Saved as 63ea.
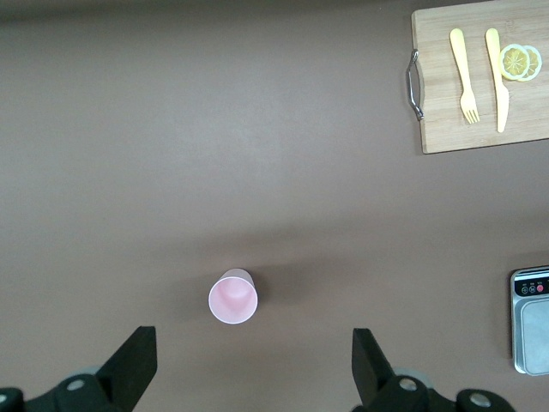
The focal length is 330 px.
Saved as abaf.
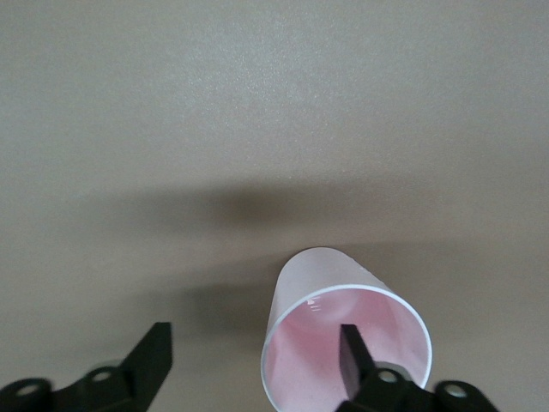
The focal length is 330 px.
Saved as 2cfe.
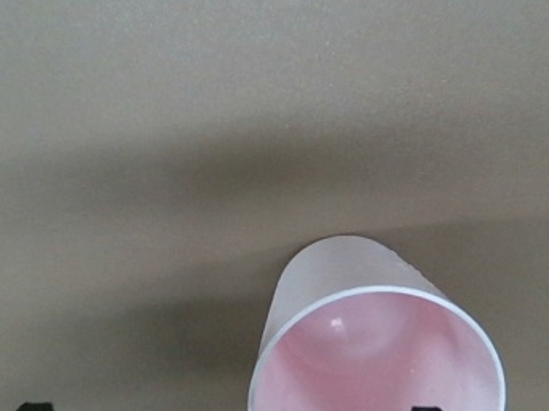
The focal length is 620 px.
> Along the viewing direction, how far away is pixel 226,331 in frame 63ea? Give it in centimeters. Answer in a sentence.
From where the picture was taken, pixel 226,331 in frame 63ea is about 60.9 cm away.
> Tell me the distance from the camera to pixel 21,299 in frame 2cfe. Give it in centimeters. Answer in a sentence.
The picture puts pixel 21,299 in frame 2cfe at a depth of 25.8 cm.
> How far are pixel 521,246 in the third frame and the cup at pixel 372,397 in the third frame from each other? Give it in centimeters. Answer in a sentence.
The distance of pixel 521,246 in the third frame from the cup at pixel 372,397 in the third frame is about 8.9 cm.
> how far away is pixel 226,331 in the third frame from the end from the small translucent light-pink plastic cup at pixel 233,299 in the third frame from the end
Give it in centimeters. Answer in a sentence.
The direct distance between the small translucent light-pink plastic cup at pixel 233,299 in the third frame from the end and pixel 226,331 in the third frame from the end works out to 7.3 cm.
